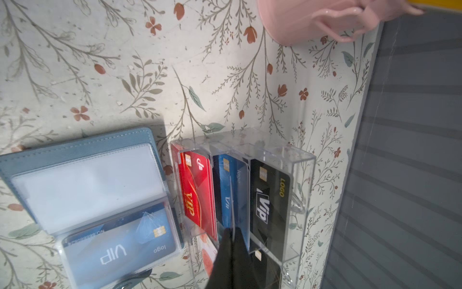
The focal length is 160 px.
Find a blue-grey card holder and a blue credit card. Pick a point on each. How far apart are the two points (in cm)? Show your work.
Blue-grey card holder: at (97, 179), depth ≈ 14.1 cm
Blue credit card: at (113, 249), depth ≈ 15.6 cm
Offset across the image ≈ 6.6 cm
Depth offset = 15.6 - 14.1 = 1.5 cm
Straight-line distance = √(offset across the image² + depth offset²) = √(6.6² + 1.5²) = 6.8 cm
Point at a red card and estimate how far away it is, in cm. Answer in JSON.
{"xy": [195, 169], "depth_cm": 15.6}
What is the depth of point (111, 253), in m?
0.155
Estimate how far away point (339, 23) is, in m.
0.126
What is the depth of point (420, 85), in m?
0.259
